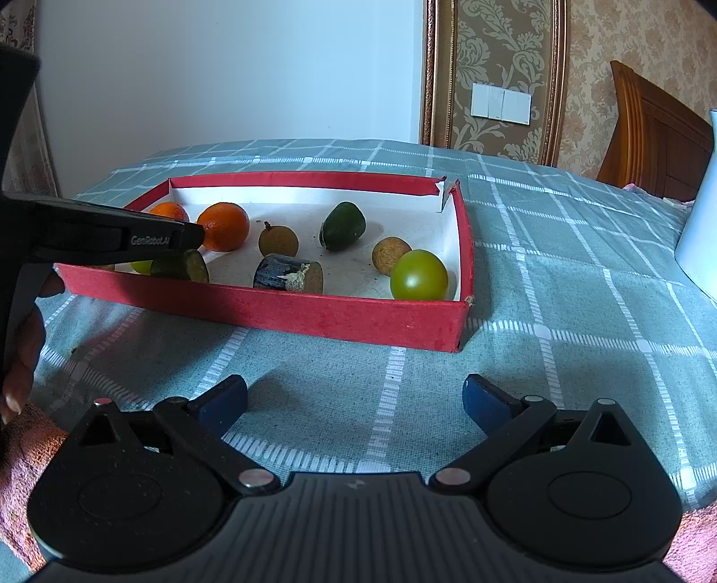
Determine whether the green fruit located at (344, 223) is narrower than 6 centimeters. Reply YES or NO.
YES
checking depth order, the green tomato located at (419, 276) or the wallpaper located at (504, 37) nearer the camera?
green tomato
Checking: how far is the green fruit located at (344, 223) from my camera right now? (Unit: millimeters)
241
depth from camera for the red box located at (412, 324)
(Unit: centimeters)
15.9
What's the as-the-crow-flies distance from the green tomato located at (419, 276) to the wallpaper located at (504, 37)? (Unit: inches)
32.1
